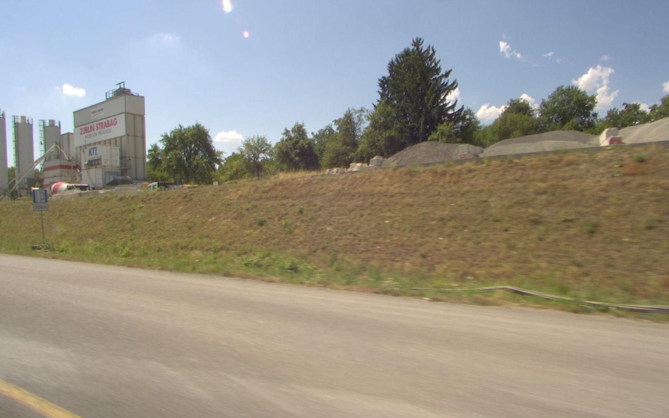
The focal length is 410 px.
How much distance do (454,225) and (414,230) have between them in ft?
3.94

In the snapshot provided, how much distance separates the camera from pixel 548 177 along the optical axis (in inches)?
512

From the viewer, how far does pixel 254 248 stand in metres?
14.3

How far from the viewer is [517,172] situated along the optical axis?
13.8 metres

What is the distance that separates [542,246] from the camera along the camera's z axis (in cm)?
1040

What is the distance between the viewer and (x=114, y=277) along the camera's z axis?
9.74 metres

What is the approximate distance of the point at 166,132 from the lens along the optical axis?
6651 centimetres

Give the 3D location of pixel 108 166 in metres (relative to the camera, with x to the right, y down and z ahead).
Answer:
(-30.94, -5.63, 54.96)

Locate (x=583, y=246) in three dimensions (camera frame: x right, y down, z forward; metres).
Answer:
(6.03, 0.89, 10.04)

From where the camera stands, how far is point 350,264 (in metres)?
11.4

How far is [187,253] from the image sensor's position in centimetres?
1517

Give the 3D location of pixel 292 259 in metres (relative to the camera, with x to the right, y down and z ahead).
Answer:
(-1.20, 1.39, 11.57)

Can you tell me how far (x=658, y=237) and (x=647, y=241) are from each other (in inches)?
12.9

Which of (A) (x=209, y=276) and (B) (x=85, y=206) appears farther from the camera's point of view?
(B) (x=85, y=206)

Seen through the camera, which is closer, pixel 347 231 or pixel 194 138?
pixel 347 231

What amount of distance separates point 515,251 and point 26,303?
1062cm

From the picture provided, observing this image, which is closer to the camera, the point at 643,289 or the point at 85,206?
the point at 643,289

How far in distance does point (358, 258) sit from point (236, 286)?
447cm

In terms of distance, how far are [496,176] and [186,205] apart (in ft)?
46.3

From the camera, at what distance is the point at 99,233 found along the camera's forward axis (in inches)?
787

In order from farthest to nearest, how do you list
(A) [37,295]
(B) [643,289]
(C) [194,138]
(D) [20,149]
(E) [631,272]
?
(D) [20,149] → (C) [194,138] → (E) [631,272] → (B) [643,289] → (A) [37,295]

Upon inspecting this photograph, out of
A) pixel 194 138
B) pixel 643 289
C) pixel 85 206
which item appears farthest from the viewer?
pixel 194 138

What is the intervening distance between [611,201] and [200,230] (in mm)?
14350
